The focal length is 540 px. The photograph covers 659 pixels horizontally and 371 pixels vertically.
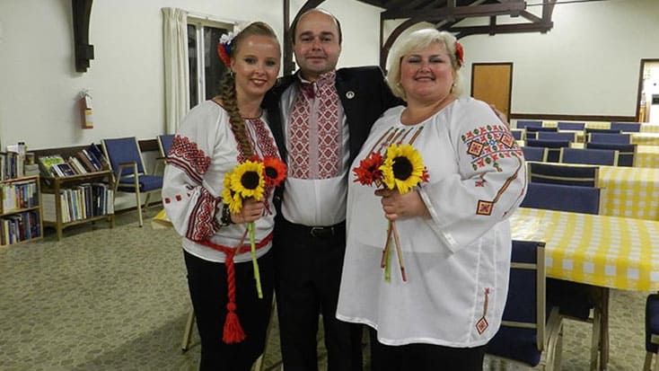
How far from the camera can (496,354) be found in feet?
6.24

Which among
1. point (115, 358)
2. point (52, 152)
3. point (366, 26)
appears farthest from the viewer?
point (366, 26)

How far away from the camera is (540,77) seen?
1299 cm

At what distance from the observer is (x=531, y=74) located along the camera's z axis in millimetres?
13047

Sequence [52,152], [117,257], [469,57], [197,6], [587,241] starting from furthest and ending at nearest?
[469,57] → [197,6] → [52,152] → [117,257] → [587,241]

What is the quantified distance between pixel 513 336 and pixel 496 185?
76 centimetres

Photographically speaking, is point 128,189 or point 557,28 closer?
point 128,189

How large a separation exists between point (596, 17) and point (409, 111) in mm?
12663

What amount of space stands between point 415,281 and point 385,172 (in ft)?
1.11

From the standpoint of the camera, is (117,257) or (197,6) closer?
(117,257)

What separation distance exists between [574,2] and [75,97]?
34.2 ft

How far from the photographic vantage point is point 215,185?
1.69 meters

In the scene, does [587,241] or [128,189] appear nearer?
[587,241]

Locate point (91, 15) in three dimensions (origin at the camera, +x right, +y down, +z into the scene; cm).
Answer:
(-250, -178, 562)

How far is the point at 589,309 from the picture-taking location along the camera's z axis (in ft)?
7.48

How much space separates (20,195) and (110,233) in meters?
0.87

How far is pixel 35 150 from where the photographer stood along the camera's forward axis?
5297 millimetres

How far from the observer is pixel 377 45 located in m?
11.6

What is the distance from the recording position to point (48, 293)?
3652 mm

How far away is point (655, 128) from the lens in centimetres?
928

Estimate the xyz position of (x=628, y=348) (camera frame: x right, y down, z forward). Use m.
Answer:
(1.56, 0.86, 2.80)

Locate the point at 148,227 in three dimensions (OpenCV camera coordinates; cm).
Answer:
(-187, 44, 554)

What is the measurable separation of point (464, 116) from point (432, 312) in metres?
0.55
